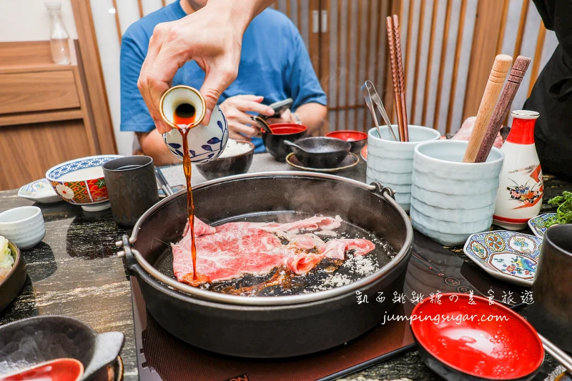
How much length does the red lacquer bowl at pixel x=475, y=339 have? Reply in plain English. The overall length of the red lacquer bowl at pixel x=475, y=339 works out to 0.106 m.
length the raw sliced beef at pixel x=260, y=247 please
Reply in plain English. The actual length of the raw sliced beef at pixel x=260, y=247 is close to 0.216 m.
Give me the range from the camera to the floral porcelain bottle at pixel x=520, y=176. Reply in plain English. Relative to the camera, the floral porcelain bottle at pixel x=520, y=176 sits at a depth of 0.509 m.
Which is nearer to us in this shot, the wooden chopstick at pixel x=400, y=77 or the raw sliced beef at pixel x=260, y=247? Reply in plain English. Of the raw sliced beef at pixel x=260, y=247 and the wooden chopstick at pixel x=400, y=77, the one nearer the lens is the raw sliced beef.
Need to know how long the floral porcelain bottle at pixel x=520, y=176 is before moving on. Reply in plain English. Measured along its longest side, the floral porcelain bottle at pixel x=520, y=176 is about 0.137 m.
